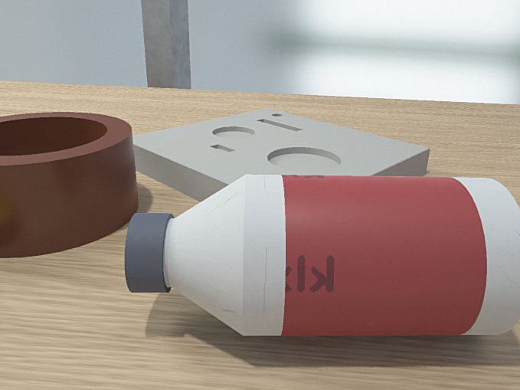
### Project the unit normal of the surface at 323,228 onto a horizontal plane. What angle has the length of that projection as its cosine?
Approx. 48°

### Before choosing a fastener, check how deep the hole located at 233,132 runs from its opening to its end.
Approx. 0.004 m

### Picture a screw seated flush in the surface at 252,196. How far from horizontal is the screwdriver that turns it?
Approx. 69°

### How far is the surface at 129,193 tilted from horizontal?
Approx. 90°

